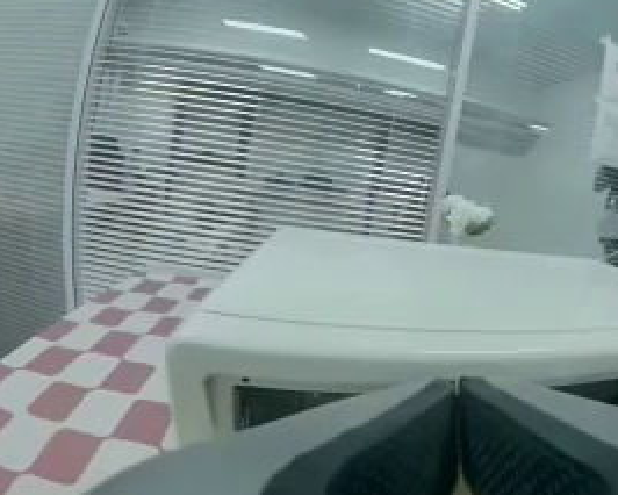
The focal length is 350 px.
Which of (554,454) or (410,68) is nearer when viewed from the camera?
(554,454)

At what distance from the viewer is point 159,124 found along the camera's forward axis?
3.168ft

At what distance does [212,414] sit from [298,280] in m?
0.098

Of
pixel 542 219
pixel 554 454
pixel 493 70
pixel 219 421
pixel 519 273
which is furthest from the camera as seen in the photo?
pixel 542 219

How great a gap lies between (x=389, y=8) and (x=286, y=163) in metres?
0.525

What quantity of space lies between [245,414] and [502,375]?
12.8 centimetres

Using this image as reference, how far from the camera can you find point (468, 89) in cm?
86.3

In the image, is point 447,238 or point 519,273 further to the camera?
point 447,238

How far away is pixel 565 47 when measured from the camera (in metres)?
0.791

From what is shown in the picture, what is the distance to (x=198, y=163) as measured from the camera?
3.217 ft

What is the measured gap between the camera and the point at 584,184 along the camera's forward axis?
89.7 cm

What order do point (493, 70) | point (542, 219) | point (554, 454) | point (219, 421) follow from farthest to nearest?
1. point (542, 219)
2. point (493, 70)
3. point (219, 421)
4. point (554, 454)

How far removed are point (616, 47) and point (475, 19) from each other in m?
0.576

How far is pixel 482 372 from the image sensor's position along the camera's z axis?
146mm

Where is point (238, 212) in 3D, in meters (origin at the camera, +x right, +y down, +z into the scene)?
(-0.194, -0.092, 1.002)

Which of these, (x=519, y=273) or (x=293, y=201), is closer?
(x=519, y=273)

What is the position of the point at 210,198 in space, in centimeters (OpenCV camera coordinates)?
(-27.2, -12.8, 100.0)

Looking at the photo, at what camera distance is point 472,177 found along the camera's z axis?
927 millimetres

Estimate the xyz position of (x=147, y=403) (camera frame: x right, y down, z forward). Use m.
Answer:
(-0.229, 0.210, 0.489)

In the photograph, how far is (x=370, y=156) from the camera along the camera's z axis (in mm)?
939

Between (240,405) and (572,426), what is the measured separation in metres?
0.148

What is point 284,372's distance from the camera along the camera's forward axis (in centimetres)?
15.4

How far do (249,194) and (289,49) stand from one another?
0.403 meters
